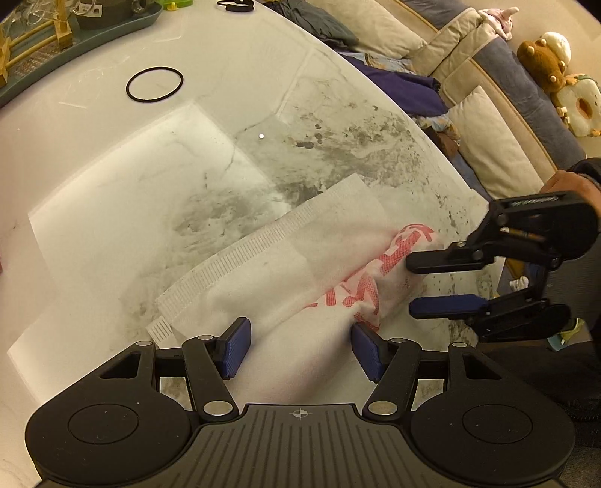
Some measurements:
how far away is the sofa at (502,110) from the camera in this shot
(Unit: cm) A rough figure will do. 77
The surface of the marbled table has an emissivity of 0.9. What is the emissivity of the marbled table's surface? The emissivity of the table's surface is 0.9.
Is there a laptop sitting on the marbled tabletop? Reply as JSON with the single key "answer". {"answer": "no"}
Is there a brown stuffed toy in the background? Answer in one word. Yes
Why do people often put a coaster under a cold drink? A coaster keeps moisture from the glass from marking the surface underneath.
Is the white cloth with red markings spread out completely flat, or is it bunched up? The white cloth with red markings is partly bunched up.
